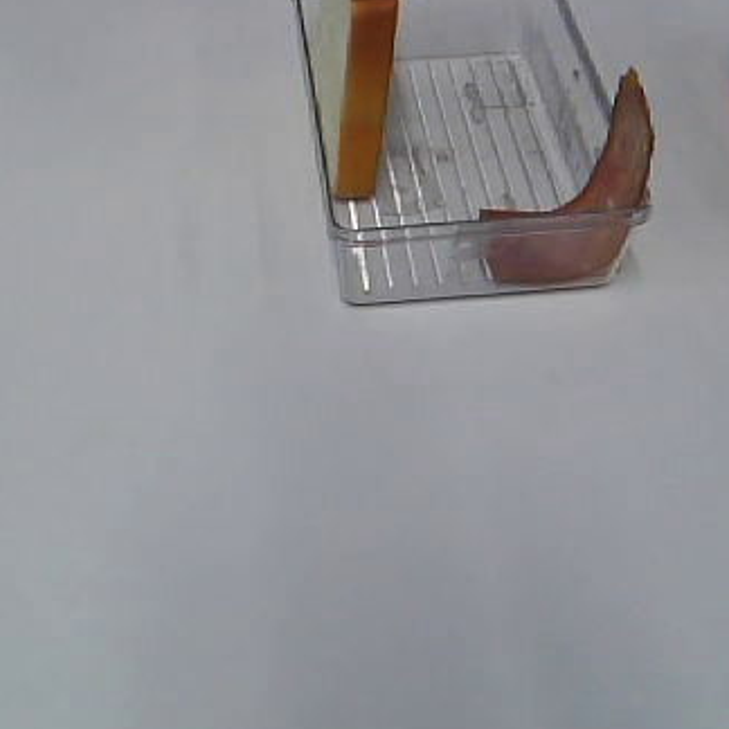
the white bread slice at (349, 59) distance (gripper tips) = 0.379 meters
